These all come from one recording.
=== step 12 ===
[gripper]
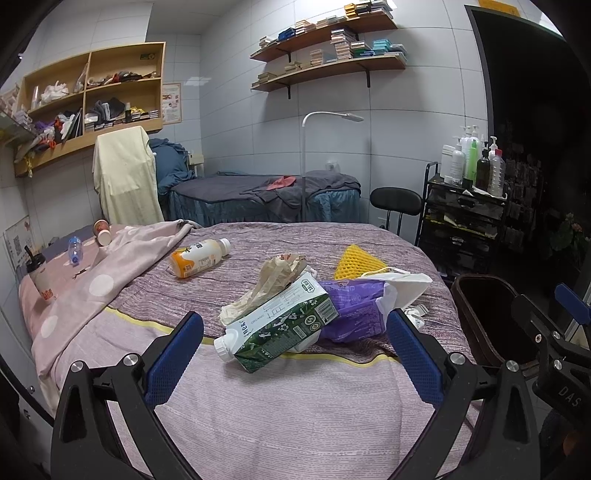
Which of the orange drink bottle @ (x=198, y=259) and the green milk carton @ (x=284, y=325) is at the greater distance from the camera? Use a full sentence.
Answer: Depth comparison of the orange drink bottle @ (x=198, y=259) and the green milk carton @ (x=284, y=325): the farther is the orange drink bottle.
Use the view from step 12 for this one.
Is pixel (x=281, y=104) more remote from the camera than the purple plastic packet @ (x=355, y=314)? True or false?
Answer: true
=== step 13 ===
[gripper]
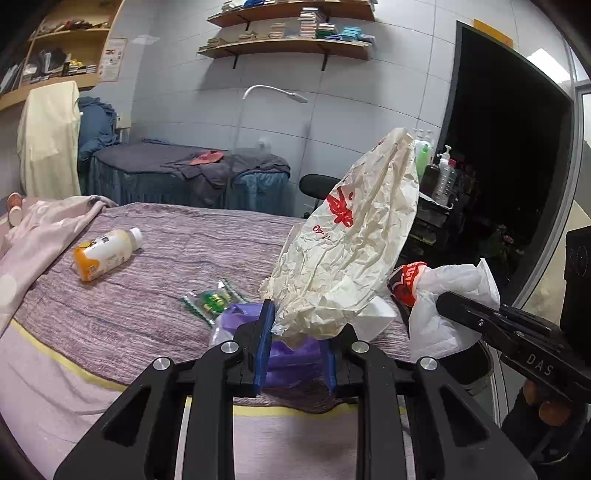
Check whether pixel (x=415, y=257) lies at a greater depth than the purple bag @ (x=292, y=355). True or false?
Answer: true
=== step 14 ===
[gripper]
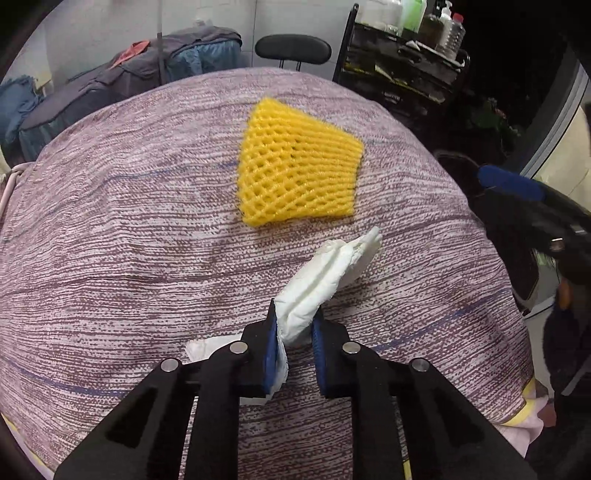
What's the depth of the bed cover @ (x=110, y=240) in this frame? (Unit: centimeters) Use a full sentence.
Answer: The bed cover @ (x=110, y=240) has a depth from the camera of 11.9cm.
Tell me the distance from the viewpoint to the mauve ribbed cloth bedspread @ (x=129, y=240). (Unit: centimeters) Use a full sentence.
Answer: The range from the camera to the mauve ribbed cloth bedspread @ (x=129, y=240) is 12.4cm.
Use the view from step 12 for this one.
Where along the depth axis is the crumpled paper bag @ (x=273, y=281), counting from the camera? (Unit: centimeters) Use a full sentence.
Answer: The z-distance from the camera to the crumpled paper bag @ (x=273, y=281) is 23.8cm.
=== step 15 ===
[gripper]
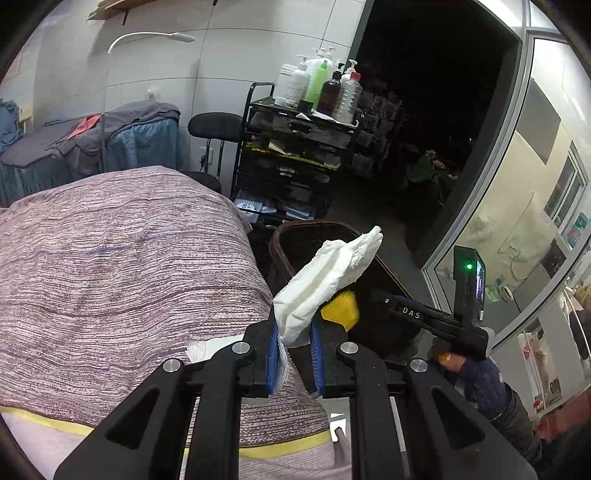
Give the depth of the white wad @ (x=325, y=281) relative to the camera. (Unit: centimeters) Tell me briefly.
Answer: The white wad @ (x=325, y=281) appears at a camera distance of 10.6cm.
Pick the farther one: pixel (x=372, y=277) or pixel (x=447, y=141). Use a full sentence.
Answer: Of pixel (x=372, y=277) and pixel (x=447, y=141), the more remote from the camera is pixel (x=447, y=141).
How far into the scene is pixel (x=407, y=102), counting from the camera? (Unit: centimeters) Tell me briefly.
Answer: The camera sees pixel (x=407, y=102) at a depth of 217.8cm.
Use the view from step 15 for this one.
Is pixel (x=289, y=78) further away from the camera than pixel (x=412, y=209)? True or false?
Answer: false
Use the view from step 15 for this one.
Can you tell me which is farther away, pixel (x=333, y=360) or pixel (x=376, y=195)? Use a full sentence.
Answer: Between pixel (x=333, y=360) and pixel (x=376, y=195), the object deeper in the scene is pixel (x=376, y=195).
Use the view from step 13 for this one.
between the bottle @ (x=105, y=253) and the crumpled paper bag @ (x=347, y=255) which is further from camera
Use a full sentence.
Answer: Ranking the bottle @ (x=105, y=253) and the crumpled paper bag @ (x=347, y=255) by depth, the farther comes out as the bottle.
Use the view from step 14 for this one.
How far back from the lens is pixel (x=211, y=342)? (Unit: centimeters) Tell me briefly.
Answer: Pixel (x=211, y=342) is at a depth of 11.6cm.
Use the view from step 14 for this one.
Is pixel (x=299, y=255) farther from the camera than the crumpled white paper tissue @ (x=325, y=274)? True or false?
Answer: true
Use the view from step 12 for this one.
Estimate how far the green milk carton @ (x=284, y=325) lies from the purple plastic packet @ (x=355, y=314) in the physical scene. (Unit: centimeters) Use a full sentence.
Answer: The green milk carton @ (x=284, y=325) lies at a distance from the purple plastic packet @ (x=355, y=314) of about 8.6cm.
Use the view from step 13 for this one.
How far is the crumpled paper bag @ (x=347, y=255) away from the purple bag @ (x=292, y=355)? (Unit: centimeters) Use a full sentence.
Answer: Between the crumpled paper bag @ (x=347, y=255) and the purple bag @ (x=292, y=355), the distance is 14.3cm.
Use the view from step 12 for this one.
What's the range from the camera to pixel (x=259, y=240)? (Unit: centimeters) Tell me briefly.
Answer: The camera is separated from pixel (x=259, y=240) by 57.7cm.
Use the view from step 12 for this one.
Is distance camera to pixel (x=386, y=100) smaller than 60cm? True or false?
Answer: false
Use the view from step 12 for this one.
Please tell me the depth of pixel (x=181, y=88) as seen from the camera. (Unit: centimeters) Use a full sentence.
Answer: As far as I can tell, pixel (x=181, y=88) is 214.9cm from the camera.
